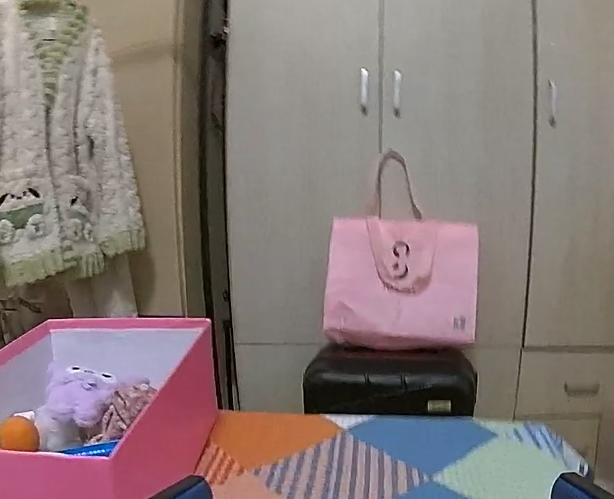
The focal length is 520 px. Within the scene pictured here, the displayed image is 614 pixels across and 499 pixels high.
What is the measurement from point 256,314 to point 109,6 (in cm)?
96.2

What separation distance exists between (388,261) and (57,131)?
799 millimetres

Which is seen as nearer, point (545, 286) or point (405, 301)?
point (405, 301)

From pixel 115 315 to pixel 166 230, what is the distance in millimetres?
260

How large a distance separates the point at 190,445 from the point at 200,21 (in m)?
1.274

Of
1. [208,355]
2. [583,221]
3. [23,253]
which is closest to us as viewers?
[208,355]

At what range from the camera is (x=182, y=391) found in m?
0.424

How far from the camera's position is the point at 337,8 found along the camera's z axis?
113.7cm

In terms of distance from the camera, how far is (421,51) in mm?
1127

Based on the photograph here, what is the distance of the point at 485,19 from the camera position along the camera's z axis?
1095 mm

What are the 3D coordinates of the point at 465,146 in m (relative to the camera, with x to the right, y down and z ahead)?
(0.345, -0.240, 1.142)

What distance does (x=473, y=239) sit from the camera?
1078mm

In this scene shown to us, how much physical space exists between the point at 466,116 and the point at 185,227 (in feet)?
2.468

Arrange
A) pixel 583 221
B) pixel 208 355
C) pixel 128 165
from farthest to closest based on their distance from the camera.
pixel 128 165 → pixel 583 221 → pixel 208 355

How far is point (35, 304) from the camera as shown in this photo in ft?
4.597

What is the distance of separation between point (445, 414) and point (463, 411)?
0.037 meters

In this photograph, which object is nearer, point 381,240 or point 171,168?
point 381,240

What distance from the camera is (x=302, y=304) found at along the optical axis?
123.6cm

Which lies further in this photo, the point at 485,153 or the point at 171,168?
the point at 171,168

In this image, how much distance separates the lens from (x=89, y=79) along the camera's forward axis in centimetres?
116.6

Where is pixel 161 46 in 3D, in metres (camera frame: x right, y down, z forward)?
(-0.392, -0.550, 1.305)

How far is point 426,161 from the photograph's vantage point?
1.157 meters

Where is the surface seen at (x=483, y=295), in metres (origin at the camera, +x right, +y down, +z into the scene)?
(0.408, 0.100, 1.181)
